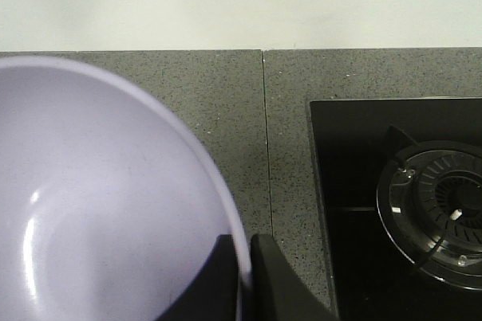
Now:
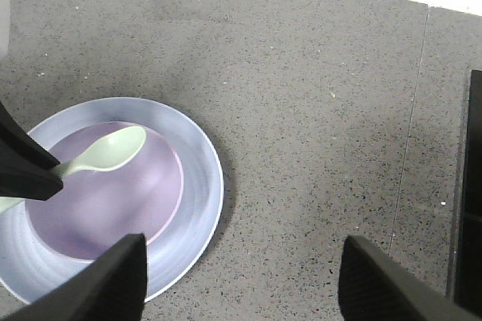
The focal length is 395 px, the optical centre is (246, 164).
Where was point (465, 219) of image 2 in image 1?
[333, 243]
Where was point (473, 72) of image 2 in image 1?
[311, 103]
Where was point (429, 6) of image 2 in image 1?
[263, 51]
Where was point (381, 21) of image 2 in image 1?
[224, 75]
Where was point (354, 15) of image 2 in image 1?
[199, 75]
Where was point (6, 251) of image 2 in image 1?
out of view
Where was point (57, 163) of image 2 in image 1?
out of view
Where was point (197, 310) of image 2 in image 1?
out of view
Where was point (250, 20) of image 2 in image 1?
hidden
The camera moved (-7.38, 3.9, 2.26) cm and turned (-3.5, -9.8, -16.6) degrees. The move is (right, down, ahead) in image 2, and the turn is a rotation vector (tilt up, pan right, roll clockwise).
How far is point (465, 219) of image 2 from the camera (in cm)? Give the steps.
Same point in image 1: (333, 243)
Lens distortion: small
Corrected for the turn = (333, 243) rotated by (3.5, 9.8, 16.6) degrees = (380, 254)
Shift in x = 380 - 465 = -85 px
Pixels from centre = 380 - 246 = 134 px
Depth = (focal length * move right - pixels from centre * move ahead) / shift = (395 * (-7.38) - 134 * 2.26) / (-85) = (-2915.1 - 302.84) / (-85) = -3217.94 / (-85) = 37.9 cm
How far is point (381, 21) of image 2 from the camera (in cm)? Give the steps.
Same point in image 1: (224, 75)
Lens distortion: small
Corrected for the turn = (224, 75) rotated by (3.5, 9.8, 16.6) degrees = (322, 56)
Shift in x = 322 - 381 = -59 px
Pixels from centre = 322 - 246 = 76 px
Depth = (focal length * move right - pixels from centre * move ahead) / shift = (395 * (-7.38) - 76 * 2.26) / (-59) = (-2915.1 - 171.76) / (-59) = -3086.86 / (-59) = 52.3 cm
